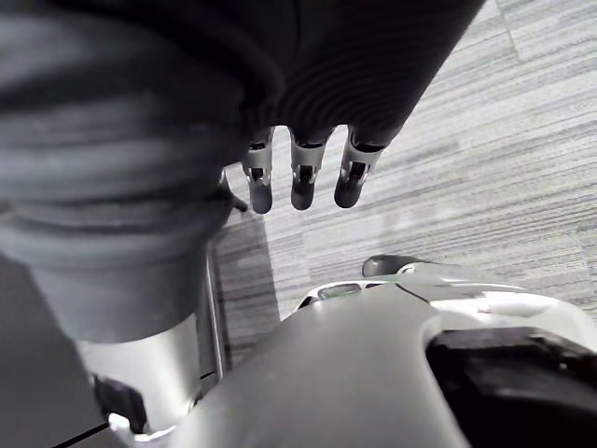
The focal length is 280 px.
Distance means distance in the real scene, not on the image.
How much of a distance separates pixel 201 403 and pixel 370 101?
0.094 m

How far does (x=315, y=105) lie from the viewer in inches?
2.82

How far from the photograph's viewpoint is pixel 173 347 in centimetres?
6.6

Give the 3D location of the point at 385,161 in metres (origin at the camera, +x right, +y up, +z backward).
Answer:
(0.190, 0.151, -0.564)

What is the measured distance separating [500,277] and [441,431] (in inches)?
20.95

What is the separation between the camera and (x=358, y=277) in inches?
22.50

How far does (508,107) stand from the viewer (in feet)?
1.624

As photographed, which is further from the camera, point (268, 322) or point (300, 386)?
point (268, 322)

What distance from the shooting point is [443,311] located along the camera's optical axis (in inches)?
5.40

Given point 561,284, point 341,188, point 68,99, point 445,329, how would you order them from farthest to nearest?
point 561,284 > point 341,188 > point 445,329 > point 68,99

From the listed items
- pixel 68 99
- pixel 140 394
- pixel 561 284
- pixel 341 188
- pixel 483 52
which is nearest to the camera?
pixel 68 99

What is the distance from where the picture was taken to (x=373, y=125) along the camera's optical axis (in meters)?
0.088

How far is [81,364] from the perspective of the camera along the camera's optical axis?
0.260 m

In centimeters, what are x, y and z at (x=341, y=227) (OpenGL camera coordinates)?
(10.7, 1.8, -59.1)

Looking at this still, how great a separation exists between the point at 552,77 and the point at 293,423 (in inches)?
27.18

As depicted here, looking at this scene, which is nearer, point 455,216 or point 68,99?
point 68,99

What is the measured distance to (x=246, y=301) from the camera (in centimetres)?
66.5

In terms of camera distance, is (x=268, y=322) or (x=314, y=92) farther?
(x=268, y=322)

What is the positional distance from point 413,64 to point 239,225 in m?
0.643

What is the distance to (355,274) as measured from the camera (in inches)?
22.57

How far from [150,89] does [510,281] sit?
59.8 centimetres

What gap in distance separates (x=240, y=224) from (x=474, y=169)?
0.499 metres

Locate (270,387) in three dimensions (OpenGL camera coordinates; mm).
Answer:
(-5, -40, -73)
